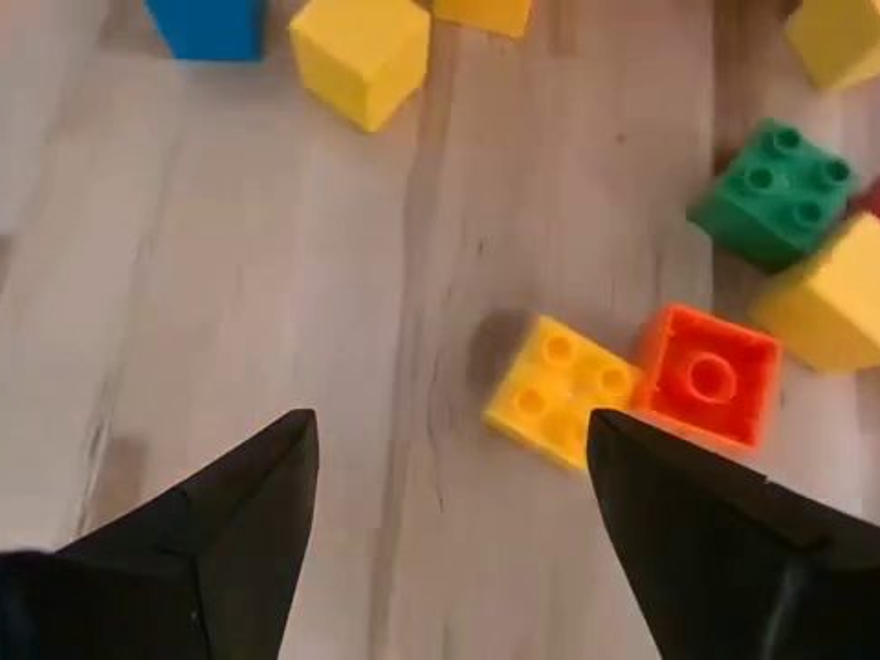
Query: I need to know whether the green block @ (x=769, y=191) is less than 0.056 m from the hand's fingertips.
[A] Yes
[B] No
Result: B
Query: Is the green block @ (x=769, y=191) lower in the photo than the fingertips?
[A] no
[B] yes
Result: A
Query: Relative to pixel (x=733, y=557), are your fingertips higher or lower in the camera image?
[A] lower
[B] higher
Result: B
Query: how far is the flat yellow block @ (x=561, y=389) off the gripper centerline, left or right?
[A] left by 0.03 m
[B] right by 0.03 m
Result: B
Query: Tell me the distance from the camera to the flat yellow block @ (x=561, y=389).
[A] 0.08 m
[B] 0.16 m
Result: B
